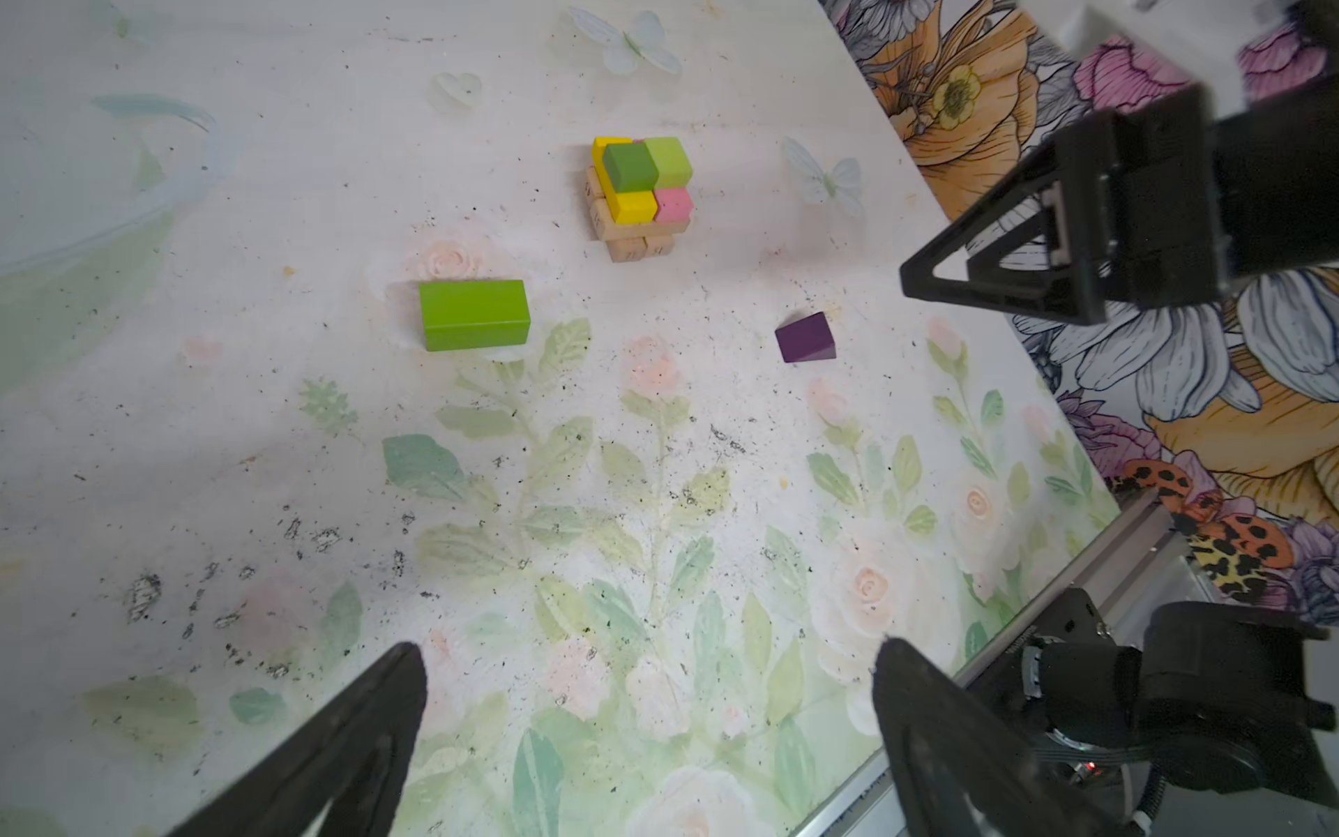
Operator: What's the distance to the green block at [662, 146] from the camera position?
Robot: 34.2 centimetres.
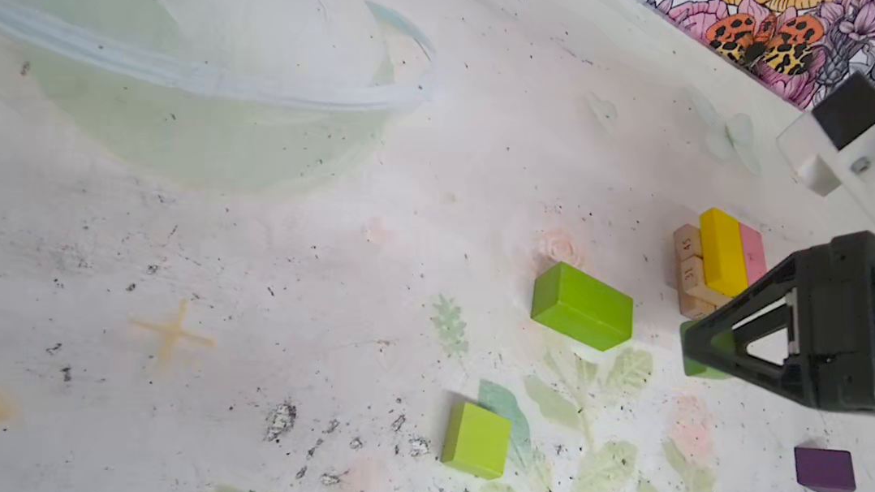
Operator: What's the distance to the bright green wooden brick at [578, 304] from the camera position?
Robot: 33.8 centimetres.
